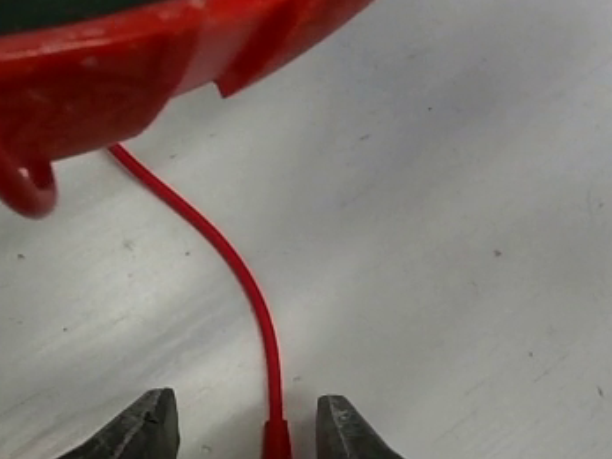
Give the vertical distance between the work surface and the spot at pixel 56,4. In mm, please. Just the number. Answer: 107
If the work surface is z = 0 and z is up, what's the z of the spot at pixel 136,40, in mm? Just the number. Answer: 105
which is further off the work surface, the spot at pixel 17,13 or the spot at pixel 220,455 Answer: spot at pixel 17,13
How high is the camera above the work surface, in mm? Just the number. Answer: 156
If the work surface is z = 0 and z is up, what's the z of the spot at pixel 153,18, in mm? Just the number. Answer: 106
